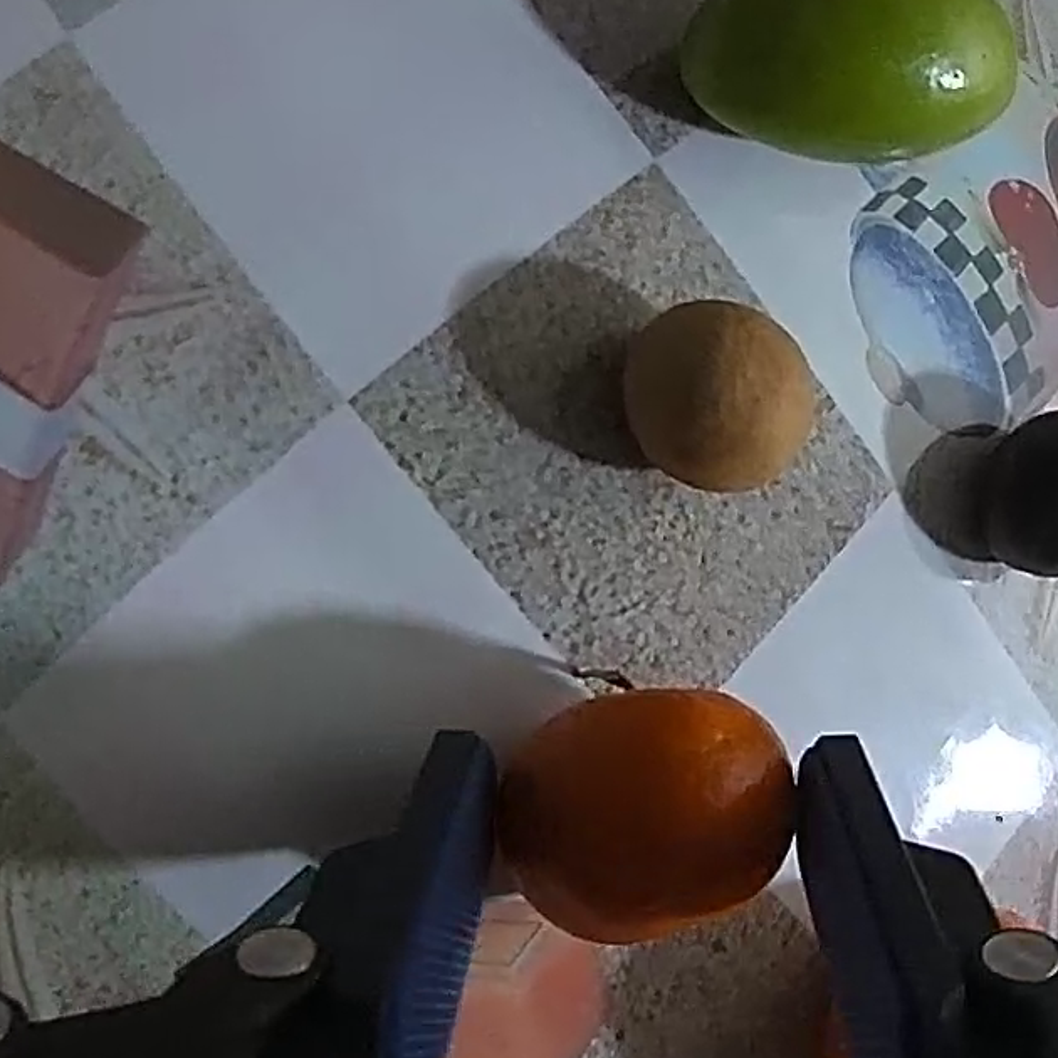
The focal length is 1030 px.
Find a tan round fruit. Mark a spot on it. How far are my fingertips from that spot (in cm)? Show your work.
Where the fingertips would meet: at (632, 756), depth ~ 13.1 cm
Tan round fruit: at (722, 402), depth ~ 13.3 cm
Ahead = object depth - fingertip depth = 13.3 - 13.1 = 0.2 cm
Right of the fingertips ~ 1.2 cm
Down from the fingertips ~ -4.6 cm
Total distance = sqrt(ahead**2 + right**2 + down**2) = sqrt(0.2**2 + 1.2**2 + (-4.6)**2) = 4.8 cm
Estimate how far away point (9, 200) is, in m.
0.114
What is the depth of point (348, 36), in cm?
13.7
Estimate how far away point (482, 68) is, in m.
0.146
